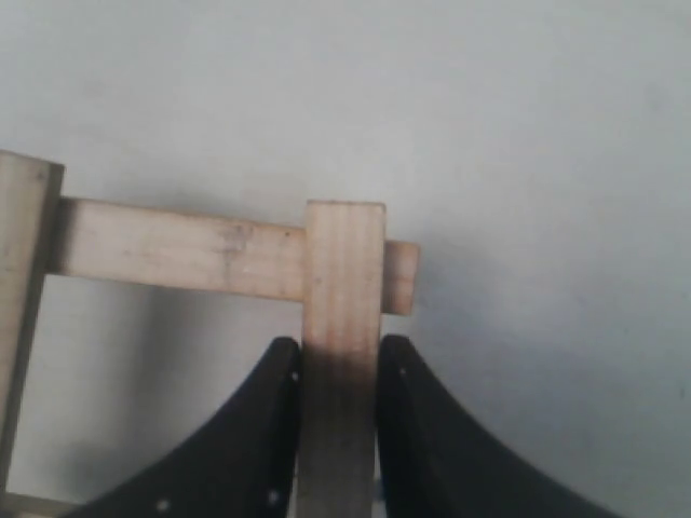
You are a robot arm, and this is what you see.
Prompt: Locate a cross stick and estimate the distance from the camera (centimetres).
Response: column 178, row 251, 10.7 centimeters

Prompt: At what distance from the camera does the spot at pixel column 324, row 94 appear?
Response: 16.6 centimeters

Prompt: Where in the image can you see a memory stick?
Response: Not in frame

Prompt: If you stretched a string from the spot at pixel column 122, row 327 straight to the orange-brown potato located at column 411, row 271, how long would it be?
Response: Not in frame

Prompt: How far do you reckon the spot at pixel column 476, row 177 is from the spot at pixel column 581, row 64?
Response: 5.2 centimeters

